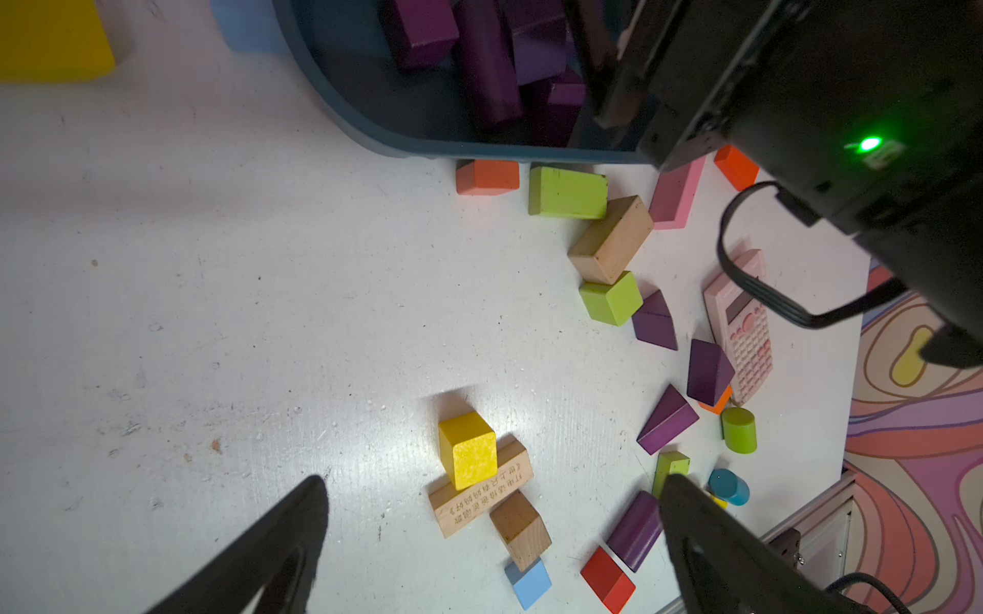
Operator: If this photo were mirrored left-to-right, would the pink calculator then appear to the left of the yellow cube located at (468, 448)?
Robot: yes
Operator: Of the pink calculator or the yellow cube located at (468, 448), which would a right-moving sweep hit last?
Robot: the pink calculator
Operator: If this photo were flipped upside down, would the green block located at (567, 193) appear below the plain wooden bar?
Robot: yes
